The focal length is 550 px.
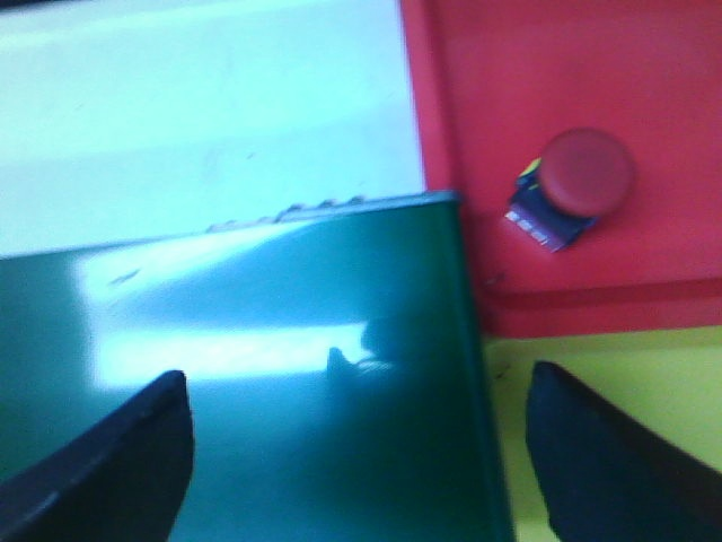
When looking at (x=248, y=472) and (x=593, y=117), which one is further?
(x=593, y=117)

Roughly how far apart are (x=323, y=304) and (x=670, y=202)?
19.9cm

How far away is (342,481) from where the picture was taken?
22.4 centimetres

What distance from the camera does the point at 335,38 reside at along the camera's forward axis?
0.331 m

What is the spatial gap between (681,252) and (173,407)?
0.281m

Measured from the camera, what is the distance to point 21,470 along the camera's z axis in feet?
0.769

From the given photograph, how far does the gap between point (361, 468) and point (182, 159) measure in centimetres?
20.3

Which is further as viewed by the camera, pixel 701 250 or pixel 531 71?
pixel 531 71

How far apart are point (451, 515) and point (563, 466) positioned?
0.136 metres

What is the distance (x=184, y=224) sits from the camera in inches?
12.57

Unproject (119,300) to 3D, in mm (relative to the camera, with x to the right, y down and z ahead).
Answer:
(-103, 19, 242)

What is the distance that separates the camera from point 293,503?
0.225 meters

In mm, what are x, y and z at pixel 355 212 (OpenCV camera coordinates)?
(-1, -20, 241)

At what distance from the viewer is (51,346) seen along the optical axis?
0.241 metres

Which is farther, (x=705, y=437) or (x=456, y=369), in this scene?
(x=705, y=437)

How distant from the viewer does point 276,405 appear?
23.1 cm

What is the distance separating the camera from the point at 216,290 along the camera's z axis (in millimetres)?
240

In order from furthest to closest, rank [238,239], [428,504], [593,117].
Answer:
[593,117]
[238,239]
[428,504]

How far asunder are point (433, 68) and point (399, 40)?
0.117 feet

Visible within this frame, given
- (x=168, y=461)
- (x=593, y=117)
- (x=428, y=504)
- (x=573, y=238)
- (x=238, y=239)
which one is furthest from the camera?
(x=593, y=117)

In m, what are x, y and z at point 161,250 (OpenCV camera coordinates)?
(-0.086, -0.003, 0.244)

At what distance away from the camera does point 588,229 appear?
0.300 m

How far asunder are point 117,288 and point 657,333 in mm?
262
